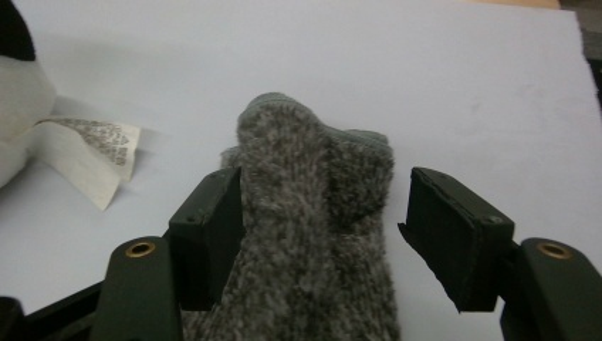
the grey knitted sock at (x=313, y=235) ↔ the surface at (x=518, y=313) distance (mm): 68
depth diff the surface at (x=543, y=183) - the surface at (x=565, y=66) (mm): -47
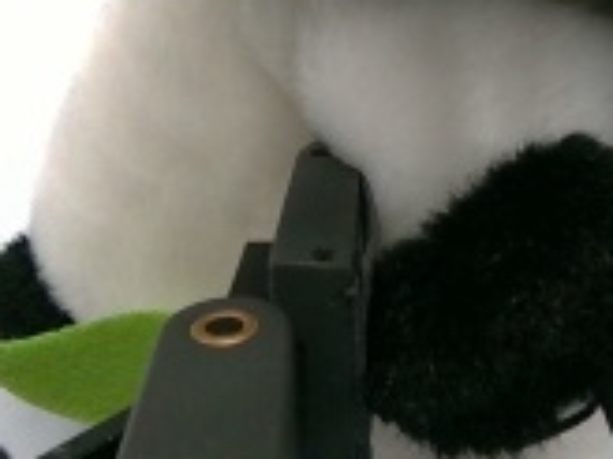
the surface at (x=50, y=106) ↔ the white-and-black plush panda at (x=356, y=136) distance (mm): 150
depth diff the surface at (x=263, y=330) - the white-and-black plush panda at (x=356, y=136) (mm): -21
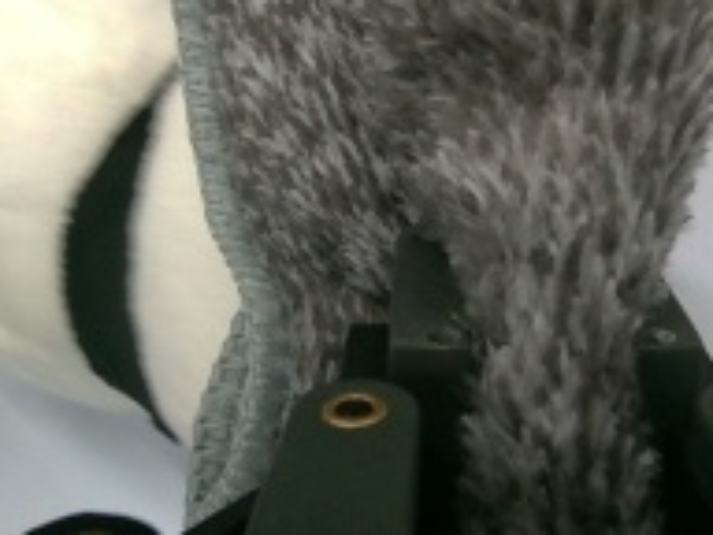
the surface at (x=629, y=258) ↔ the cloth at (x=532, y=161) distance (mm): 14
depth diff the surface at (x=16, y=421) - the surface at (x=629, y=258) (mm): 265
